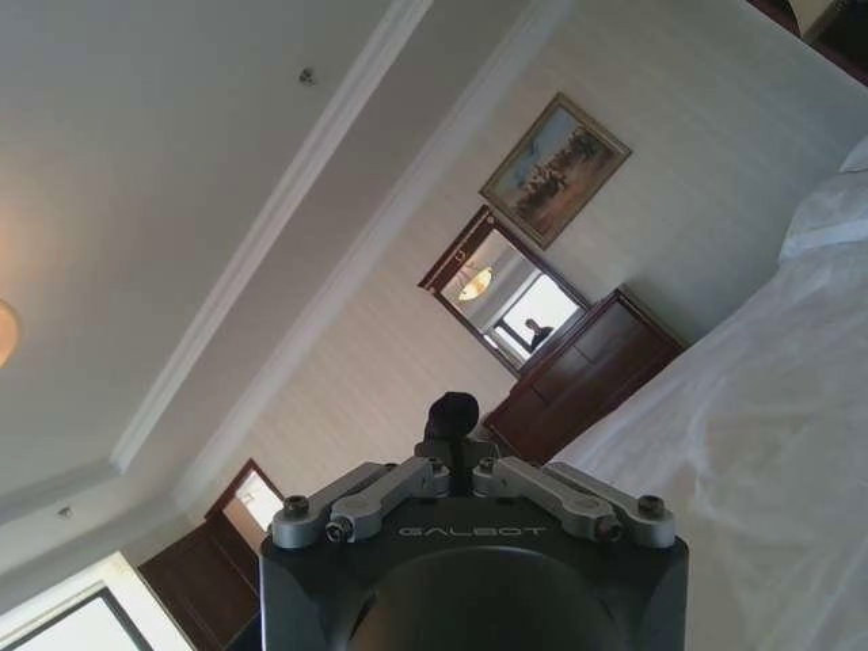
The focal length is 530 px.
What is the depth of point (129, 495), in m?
4.370
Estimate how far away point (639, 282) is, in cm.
332.1
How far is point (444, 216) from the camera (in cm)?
377.1
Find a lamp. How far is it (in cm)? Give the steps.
Position in the image: (480, 281)
Edges: (461, 301), (491, 271)
Span in pixels = √((491 − 461)² + (301 − 271)²) = 42 px
Actual span ≈ 29.4 cm
Depth = focal length × actual span / span in pixels = 530 × 29.4 / 42 = 371.0 cm
